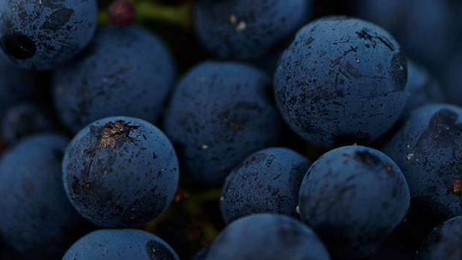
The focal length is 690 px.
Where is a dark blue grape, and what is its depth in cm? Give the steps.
Pixel: (446, 165)
Opposite edges: (441, 104), (451, 217)
Span in the image = √((451 - 441)² + (217 - 104)²) = 113 px
Real span ≈ 1.3 cm
Depth = focal length × real span / span in the image = 690 × 1.3 / 113 = 7.9 cm
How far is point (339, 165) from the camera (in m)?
0.069
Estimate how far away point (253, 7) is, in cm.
8.7
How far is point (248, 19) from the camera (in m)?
0.087
